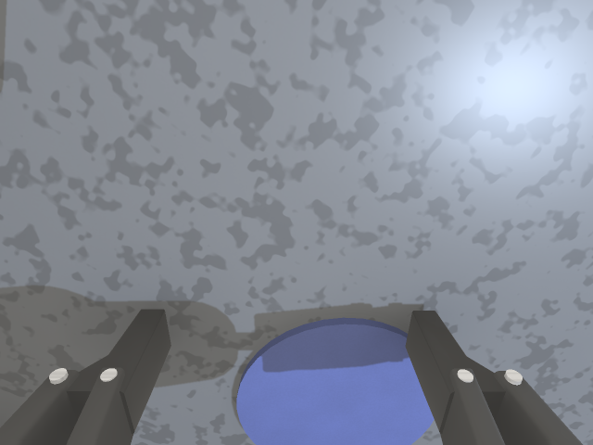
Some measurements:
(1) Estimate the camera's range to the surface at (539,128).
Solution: 11.6 centimeters
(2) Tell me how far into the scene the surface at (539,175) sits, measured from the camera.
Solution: 12.3 centimeters
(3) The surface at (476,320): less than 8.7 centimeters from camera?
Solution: nope
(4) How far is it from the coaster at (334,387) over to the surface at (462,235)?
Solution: 8.6 centimeters
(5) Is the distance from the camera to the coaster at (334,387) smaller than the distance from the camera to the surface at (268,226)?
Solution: nope
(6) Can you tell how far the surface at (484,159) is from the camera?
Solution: 12.0 centimeters
